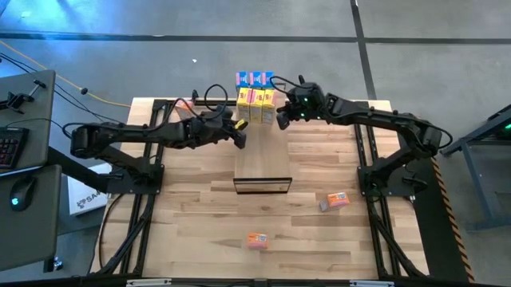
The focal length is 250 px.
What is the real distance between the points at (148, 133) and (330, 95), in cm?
55.3
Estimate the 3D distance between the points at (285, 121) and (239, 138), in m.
0.168
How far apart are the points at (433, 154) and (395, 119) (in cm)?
13.6
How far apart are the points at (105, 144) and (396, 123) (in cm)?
78.2
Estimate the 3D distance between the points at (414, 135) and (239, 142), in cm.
48.7
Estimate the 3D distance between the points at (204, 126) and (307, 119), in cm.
35.3
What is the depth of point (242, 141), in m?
0.798
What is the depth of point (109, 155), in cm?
76.4
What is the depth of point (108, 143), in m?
0.684
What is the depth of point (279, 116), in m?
0.835
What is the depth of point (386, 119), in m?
0.691
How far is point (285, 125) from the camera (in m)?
0.848
